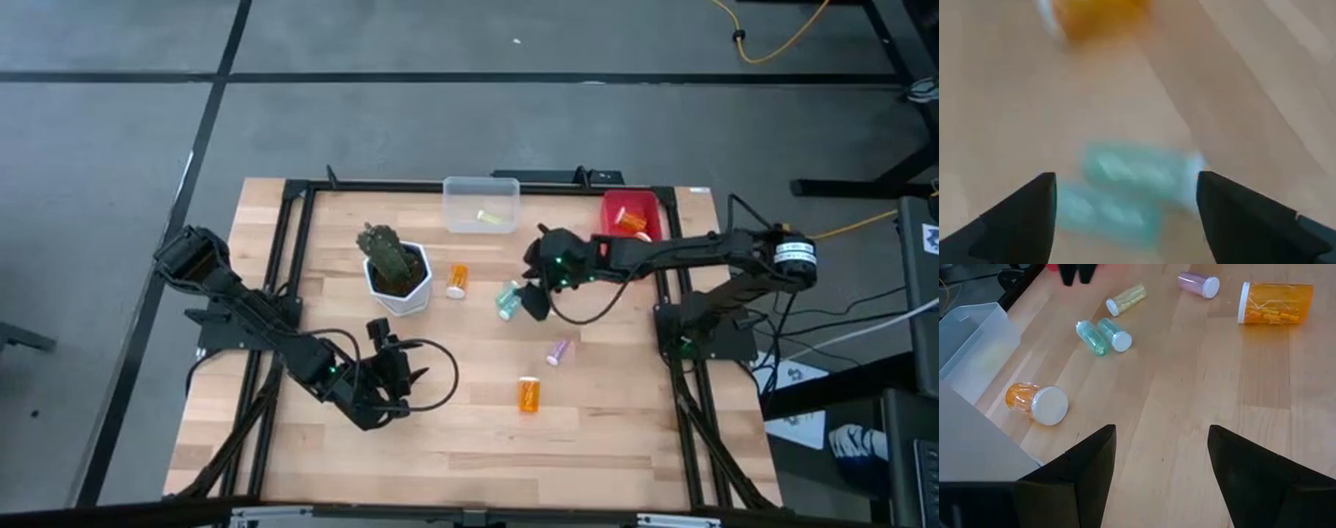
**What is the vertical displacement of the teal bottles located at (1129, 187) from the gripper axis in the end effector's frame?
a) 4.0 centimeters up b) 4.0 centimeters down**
b)

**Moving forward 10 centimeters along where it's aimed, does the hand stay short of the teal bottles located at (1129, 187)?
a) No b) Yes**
a)

